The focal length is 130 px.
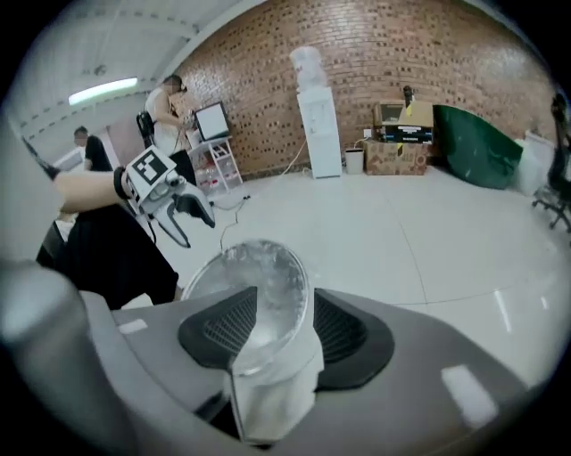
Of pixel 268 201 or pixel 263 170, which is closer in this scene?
pixel 268 201

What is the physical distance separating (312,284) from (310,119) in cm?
129.8

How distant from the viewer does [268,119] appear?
147.5 cm

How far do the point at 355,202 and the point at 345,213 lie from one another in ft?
0.48

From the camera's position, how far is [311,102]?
0.93 m

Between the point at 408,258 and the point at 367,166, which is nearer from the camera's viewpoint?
the point at 408,258

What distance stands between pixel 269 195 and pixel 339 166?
2.456 ft

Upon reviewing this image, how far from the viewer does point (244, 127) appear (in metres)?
1.62

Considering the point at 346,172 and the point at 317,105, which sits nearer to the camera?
the point at 317,105

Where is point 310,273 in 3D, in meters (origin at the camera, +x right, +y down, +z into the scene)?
(0.098, 0.204, 0.519)

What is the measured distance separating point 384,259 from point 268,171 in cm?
185.9

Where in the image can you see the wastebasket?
[253,293]

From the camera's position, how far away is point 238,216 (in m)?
1.11

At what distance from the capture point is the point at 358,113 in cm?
111.5

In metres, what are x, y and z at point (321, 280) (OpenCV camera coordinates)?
(0.136, 0.220, 0.480)

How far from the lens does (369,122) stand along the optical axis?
1127 millimetres

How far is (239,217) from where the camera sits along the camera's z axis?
109.7 centimetres

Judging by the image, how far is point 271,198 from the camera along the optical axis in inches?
49.09
